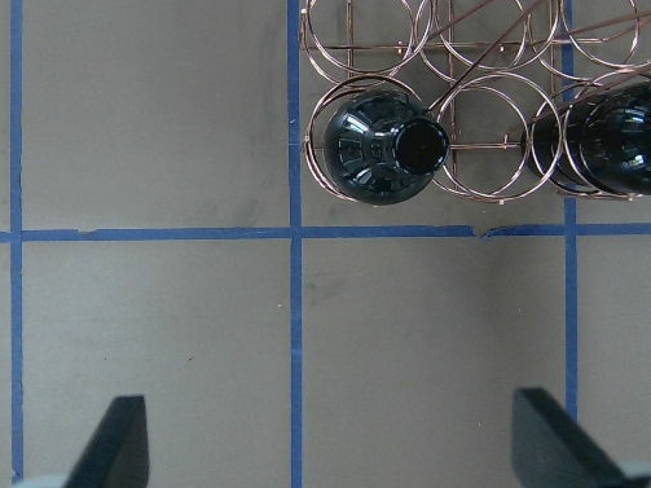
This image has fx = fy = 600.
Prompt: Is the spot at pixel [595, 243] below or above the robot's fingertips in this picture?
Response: The spot at pixel [595, 243] appears above the robot's fingertips in the picture.

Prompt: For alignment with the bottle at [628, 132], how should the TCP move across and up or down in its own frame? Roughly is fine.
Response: Go 19 cm right and 7 cm up.

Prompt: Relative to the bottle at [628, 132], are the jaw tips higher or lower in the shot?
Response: In the shot, the jaw tips appear lower than the bottle at [628, 132].

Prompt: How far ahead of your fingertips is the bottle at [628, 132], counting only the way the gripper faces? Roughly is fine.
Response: That'd be 20 cm.

